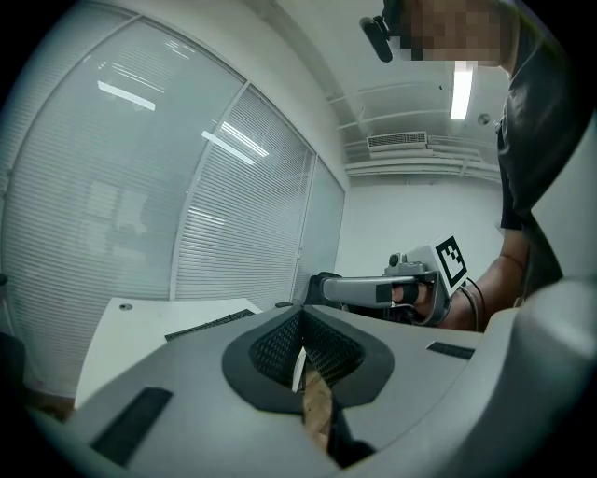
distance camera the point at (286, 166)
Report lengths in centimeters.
117cm.

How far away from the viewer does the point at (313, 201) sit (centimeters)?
153cm.

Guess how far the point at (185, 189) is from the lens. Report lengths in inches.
24in.

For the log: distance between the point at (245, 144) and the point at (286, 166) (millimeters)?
423mm.

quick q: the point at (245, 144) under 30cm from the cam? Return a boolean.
False

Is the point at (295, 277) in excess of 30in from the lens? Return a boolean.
True

